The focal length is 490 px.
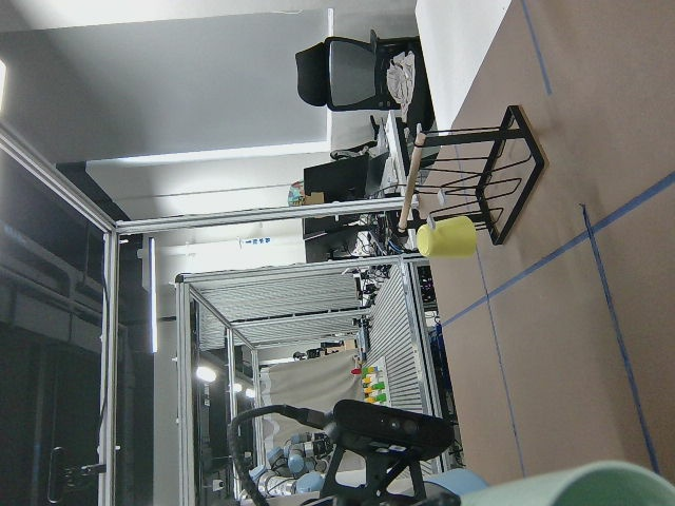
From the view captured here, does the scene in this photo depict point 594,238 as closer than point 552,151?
Yes

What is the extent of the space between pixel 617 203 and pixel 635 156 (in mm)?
61

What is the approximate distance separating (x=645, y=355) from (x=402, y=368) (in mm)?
1801

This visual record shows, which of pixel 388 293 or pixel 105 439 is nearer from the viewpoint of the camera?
pixel 105 439

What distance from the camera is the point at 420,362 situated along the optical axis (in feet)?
6.575

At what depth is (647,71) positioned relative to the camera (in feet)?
1.620

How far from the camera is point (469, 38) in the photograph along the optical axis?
1243 mm

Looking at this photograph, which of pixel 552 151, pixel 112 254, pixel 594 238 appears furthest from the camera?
pixel 112 254

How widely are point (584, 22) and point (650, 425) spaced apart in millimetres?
477

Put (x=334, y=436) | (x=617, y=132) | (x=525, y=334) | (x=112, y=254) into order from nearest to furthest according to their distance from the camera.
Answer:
(x=334, y=436) < (x=617, y=132) < (x=525, y=334) < (x=112, y=254)

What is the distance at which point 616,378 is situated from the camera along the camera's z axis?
1.970 feet

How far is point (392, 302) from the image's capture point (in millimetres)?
2353

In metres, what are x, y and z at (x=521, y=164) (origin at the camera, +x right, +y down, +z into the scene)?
(0.294, -0.139, 0.786)

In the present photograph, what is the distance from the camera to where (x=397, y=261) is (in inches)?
83.16

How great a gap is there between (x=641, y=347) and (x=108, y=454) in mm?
1204

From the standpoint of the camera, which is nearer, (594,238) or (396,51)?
(594,238)

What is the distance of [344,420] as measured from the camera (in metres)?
0.342

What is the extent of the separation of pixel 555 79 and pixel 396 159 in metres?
1.582

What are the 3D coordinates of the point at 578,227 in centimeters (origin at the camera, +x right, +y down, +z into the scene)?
(31.9, -3.2, 64.9)

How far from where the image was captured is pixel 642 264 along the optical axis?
1.744 feet

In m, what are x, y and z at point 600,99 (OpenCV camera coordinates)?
(0.308, -0.179, 0.573)

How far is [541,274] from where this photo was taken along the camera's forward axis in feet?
2.510

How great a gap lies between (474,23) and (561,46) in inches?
25.24
